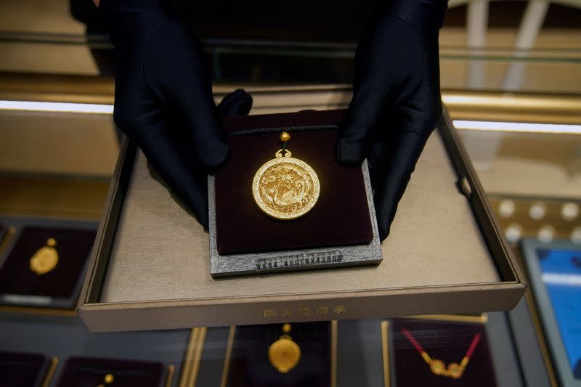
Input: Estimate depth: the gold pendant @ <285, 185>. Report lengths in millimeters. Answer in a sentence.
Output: The distance between the lens and the gold pendant @ <285, 185> is 397 mm.
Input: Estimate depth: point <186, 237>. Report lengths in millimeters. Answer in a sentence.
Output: The distance between the lens and point <186, 237> is 433 mm.
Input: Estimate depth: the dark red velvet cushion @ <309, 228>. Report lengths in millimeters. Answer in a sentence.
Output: The distance between the lens and the dark red velvet cushion @ <309, 228> is 388 mm.
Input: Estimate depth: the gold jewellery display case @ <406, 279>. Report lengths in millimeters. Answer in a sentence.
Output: The distance between the lens and the gold jewellery display case @ <406, 279> is 406 mm.
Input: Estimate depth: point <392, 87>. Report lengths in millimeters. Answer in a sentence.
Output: The distance between the lens and point <392, 87> is 433 mm.
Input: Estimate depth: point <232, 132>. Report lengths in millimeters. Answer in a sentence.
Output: The distance between the lens and point <232, 132> is 425 mm.
